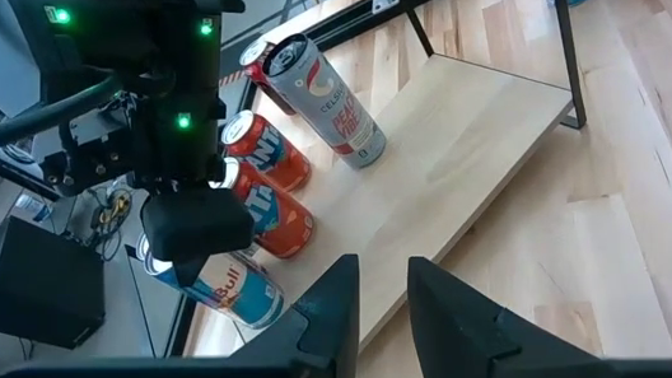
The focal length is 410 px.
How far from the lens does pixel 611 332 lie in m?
0.303

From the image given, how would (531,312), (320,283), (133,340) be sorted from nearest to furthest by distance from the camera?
1. (320,283)
2. (531,312)
3. (133,340)

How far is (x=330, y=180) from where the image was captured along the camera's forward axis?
0.504m

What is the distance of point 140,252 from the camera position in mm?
396

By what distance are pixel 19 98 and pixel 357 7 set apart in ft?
2.129

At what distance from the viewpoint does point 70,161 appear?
24.5 cm

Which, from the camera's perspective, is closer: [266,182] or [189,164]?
[189,164]

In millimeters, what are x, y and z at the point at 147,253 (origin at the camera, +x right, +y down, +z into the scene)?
(-165, 57, 363)

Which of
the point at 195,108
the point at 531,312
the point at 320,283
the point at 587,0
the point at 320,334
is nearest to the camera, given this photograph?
the point at 320,334

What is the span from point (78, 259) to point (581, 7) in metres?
2.793

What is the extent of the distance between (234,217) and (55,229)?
133.41 inches

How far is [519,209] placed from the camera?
397 mm

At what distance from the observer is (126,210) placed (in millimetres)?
2810

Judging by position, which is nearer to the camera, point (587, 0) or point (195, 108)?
point (195, 108)

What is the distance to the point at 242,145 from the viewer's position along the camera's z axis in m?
0.529

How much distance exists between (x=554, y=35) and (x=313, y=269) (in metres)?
0.396

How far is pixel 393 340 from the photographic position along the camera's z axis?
1.304 ft

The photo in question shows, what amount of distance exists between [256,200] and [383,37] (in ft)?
1.366

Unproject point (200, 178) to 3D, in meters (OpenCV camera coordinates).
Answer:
(-0.092, -0.007, 0.284)

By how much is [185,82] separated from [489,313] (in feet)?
0.776

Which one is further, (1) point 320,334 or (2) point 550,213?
(2) point 550,213

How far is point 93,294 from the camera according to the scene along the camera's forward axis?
234.7 centimetres

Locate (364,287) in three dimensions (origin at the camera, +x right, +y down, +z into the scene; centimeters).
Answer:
(2.8, 9.5, 39.5)
